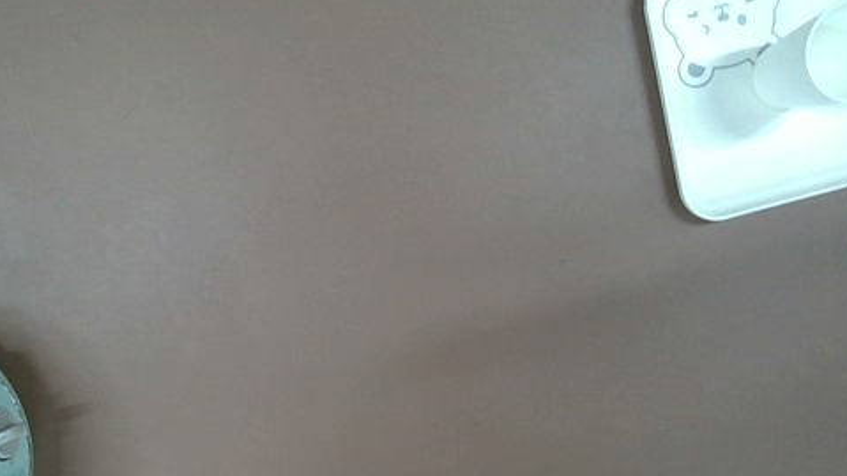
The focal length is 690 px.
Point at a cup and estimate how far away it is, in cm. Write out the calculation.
Location: (844, 55)
Edges: (822, 14), (830, 103)
Apparent size = sqrt((830 - 822)^2 + (103 - 14)^2) = 89 px
True size: about 6.9 cm
Distance = focal length * true size / apparent size = 690 * 6.9 / 89 = 53.5 cm
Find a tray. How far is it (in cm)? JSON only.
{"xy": [757, 161], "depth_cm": 59.9}
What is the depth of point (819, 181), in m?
0.603
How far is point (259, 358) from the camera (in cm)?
61.5
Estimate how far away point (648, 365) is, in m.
0.624
